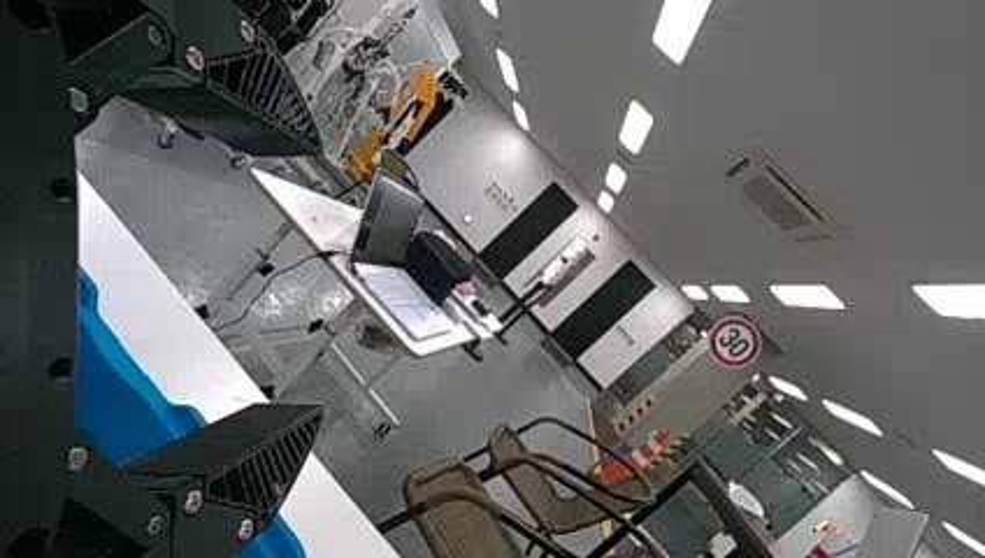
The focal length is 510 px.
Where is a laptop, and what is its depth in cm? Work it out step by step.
Location: (396, 205)
Edge pixels: (374, 177), (414, 337)
Size in the image = sqrt((414 - 374)**2 + (337 - 177)**2) = 165 px
Actual size ~ 39.0 cm
Distance from the camera = focal length * actual size / size in the image = 510 * 39.0 / 165 = 120.5 cm
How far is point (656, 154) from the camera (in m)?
5.210
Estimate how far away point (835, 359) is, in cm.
558.6
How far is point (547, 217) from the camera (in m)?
8.556
